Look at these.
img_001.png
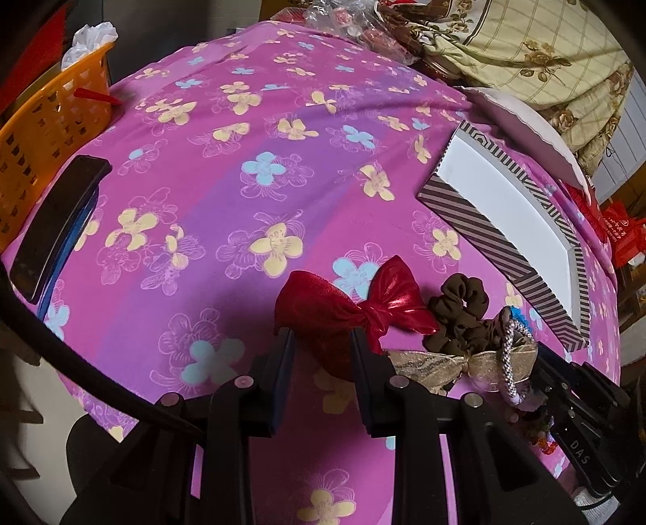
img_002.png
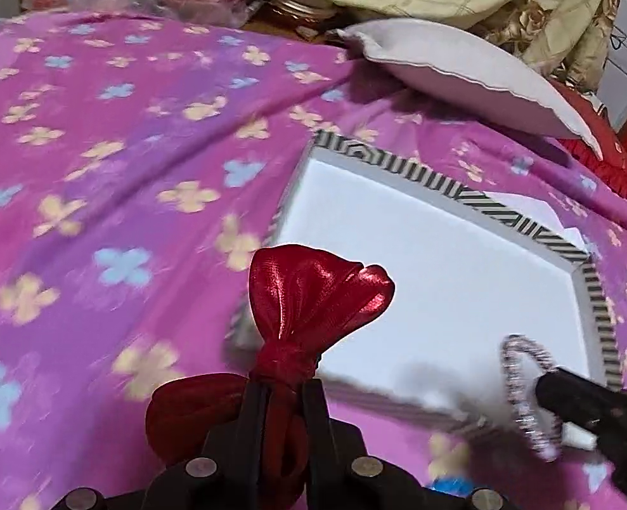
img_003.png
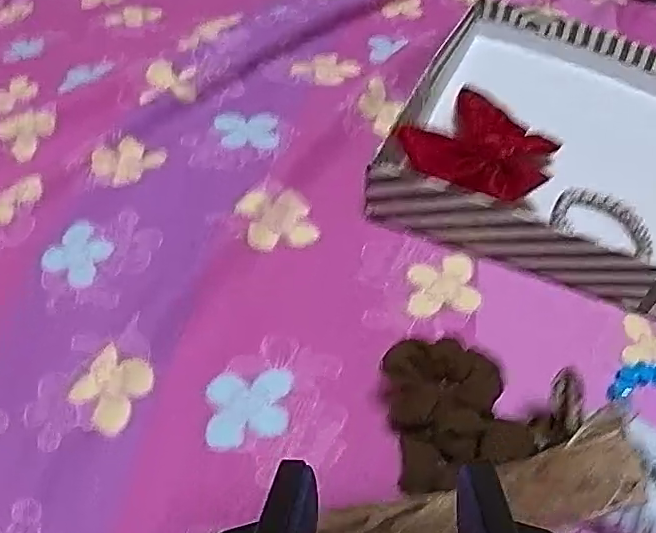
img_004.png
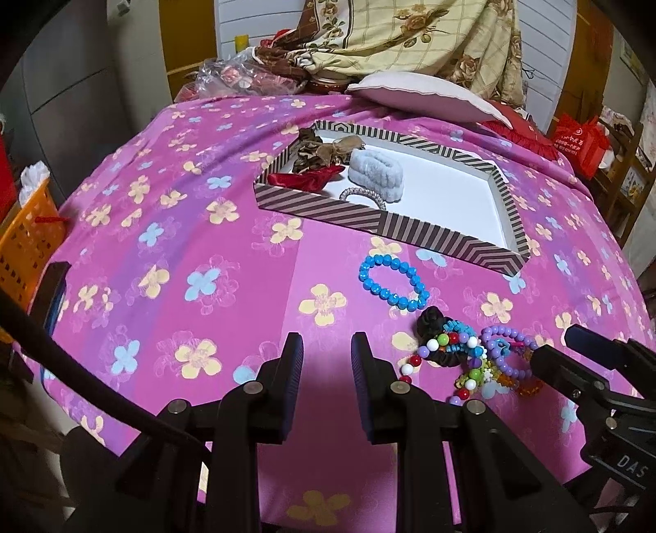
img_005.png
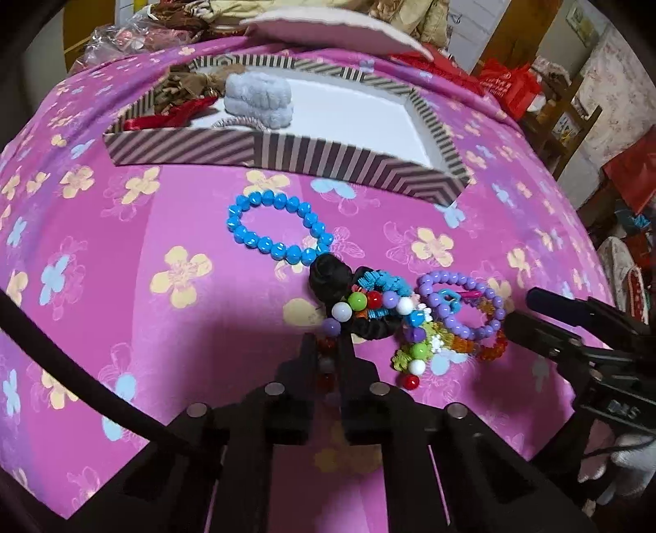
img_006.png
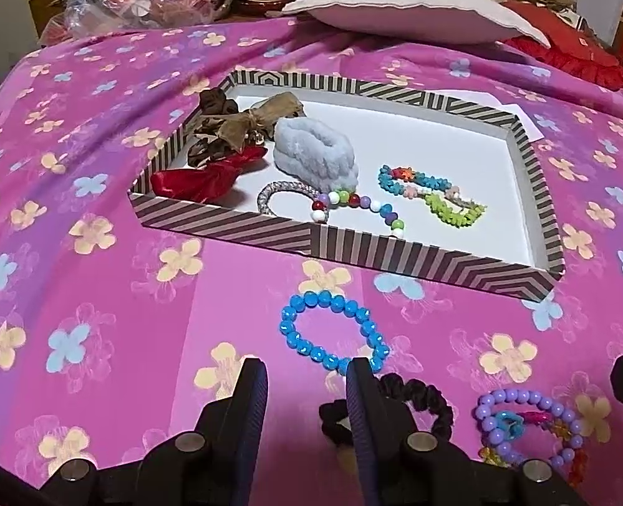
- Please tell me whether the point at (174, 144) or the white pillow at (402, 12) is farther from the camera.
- I think the white pillow at (402, 12).
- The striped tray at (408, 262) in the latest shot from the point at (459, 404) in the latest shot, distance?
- 100 mm
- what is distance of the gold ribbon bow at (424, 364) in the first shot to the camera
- It's 142 mm away.
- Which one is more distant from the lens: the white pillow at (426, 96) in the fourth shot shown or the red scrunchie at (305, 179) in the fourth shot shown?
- The white pillow is farther.
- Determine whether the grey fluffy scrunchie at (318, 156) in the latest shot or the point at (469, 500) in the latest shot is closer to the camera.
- The point at (469, 500) in the latest shot, I think.
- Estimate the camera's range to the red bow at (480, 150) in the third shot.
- Looks like 315 mm.
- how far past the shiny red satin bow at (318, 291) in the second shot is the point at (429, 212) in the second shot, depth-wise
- by 224 mm
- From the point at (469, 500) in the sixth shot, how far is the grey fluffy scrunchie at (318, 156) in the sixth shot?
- They're about 261 mm apart.
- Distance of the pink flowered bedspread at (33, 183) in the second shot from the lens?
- 270 mm or so.
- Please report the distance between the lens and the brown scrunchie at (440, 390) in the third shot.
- It's roughly 215 mm from the lens.
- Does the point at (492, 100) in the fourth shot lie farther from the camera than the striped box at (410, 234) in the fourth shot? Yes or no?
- Yes
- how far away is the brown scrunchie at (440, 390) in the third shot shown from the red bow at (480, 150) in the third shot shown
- Close to 151 mm.
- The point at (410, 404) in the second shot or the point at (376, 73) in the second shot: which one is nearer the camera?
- The point at (410, 404) in the second shot is nearer.
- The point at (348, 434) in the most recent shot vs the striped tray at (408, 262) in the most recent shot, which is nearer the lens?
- The point at (348, 434) in the most recent shot is nearer.
